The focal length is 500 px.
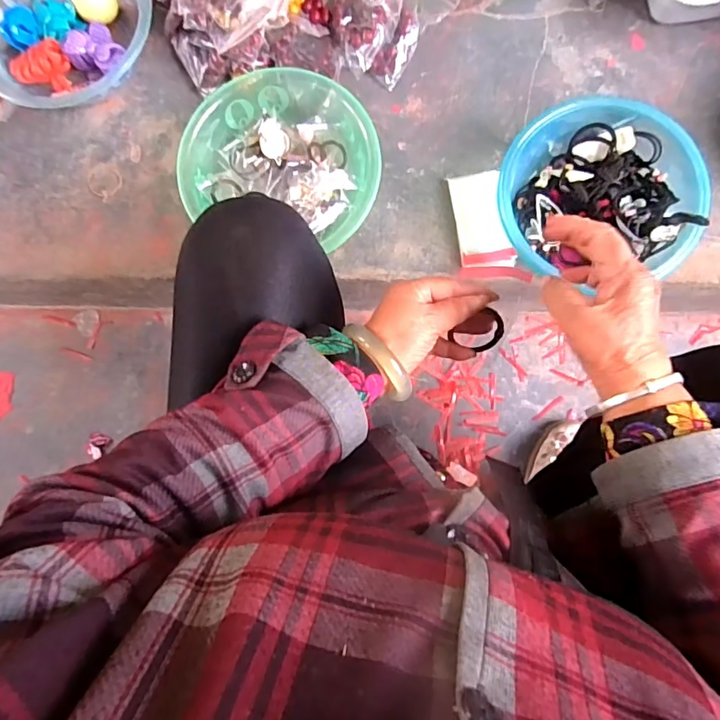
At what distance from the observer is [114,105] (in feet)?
2.176

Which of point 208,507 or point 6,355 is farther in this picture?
point 6,355

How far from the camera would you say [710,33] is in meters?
0.662

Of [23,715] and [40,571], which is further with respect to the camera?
[40,571]

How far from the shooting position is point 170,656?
0.187 metres

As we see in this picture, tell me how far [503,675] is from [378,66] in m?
0.687

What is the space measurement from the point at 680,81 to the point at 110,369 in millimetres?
941

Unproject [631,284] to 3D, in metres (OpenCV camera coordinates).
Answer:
(0.177, -0.049, 0.333)

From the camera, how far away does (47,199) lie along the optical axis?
0.662 meters

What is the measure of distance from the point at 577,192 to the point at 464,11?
0.300 meters

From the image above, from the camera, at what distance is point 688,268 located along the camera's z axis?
63.6 centimetres

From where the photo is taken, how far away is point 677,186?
59.0cm

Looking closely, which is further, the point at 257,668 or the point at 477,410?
the point at 477,410

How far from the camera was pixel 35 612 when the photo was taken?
0.196 metres

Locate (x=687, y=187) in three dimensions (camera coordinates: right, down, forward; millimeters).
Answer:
(372, -197, 581)

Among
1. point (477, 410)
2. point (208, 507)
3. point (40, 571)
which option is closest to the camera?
point (40, 571)

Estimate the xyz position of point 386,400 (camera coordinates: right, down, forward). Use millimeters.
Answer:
(42, 66, 814)

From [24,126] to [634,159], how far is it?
793mm

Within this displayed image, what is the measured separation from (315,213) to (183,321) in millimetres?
284

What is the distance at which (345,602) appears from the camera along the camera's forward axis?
8.28 inches

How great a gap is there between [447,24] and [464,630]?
731 mm

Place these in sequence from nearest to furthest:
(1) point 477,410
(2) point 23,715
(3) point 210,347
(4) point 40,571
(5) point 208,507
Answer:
(2) point 23,715 < (4) point 40,571 < (5) point 208,507 < (3) point 210,347 < (1) point 477,410

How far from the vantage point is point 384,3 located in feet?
2.028
